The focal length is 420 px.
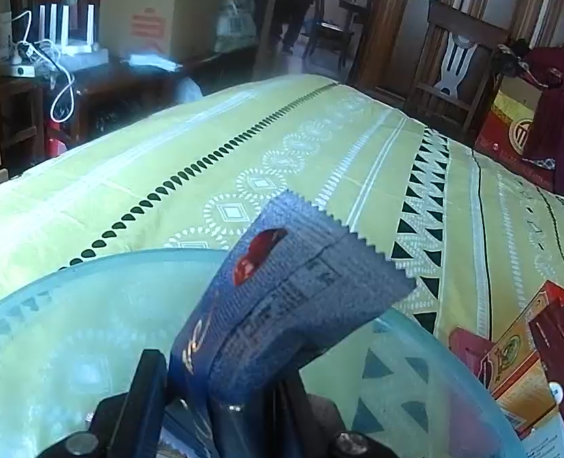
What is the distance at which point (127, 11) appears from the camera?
1.303 metres

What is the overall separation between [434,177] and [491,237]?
0.205 metres

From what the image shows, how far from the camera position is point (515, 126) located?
1.528m

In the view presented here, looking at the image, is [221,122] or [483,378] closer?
[483,378]

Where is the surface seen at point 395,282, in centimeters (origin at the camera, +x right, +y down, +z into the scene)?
(2.3, 1.1, 8.4)

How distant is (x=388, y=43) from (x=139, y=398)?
7.050 feet

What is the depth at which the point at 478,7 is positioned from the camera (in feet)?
5.502

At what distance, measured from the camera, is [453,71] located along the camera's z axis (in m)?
1.804

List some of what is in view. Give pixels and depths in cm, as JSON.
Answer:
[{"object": "blue packet", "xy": [272, 309], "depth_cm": 8.5}]

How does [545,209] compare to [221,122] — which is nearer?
[221,122]

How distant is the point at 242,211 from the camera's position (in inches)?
21.51

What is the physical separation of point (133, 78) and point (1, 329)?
1.265m

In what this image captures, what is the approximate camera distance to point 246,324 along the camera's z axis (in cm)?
8.6

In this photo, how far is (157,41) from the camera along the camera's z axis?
1.348m

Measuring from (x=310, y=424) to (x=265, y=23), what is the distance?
7.129 ft

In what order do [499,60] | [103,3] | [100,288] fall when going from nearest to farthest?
[100,288] → [103,3] → [499,60]

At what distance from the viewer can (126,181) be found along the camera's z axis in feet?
1.689

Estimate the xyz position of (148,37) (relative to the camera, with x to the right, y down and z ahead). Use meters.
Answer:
(-0.449, -0.700, 1.341)
